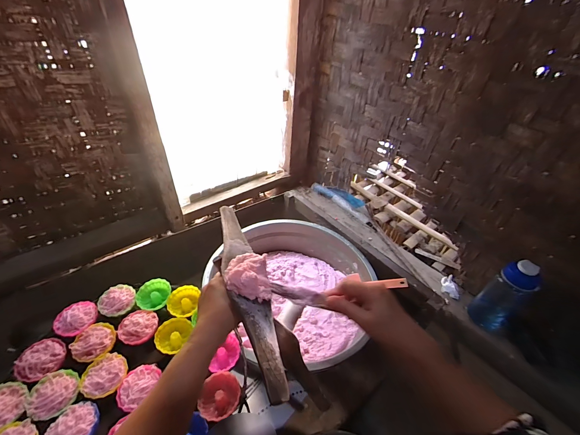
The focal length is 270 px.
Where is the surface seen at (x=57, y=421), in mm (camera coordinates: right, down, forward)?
(-315, 276, 372)

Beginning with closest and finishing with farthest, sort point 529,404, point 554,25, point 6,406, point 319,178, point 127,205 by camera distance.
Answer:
point 6,406 → point 554,25 → point 529,404 → point 127,205 → point 319,178

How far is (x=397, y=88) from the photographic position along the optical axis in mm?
691

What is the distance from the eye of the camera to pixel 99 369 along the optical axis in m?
0.419

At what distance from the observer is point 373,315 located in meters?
0.350

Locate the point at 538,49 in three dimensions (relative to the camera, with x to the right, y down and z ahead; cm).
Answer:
(42.9, -29.1, 47.4)

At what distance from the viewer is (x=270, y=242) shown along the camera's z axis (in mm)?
851

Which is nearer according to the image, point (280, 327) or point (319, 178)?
point (280, 327)

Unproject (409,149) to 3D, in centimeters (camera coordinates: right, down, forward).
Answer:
(32.4, -18.5, 74.4)

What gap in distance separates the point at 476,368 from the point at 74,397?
819mm

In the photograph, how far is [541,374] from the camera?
58.7 cm

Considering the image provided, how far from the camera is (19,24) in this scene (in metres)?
0.494

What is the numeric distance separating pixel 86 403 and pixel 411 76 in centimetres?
88.9

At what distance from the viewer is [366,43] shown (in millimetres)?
704

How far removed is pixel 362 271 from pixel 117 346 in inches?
21.79

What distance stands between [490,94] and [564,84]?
0.113 m

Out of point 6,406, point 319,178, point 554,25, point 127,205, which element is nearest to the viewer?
point 6,406

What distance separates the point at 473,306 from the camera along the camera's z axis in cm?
67.9

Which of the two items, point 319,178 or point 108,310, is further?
point 319,178

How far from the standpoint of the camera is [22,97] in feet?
1.789

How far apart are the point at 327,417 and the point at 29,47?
0.939m

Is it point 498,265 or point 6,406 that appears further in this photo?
point 498,265

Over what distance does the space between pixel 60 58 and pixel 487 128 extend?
0.891m
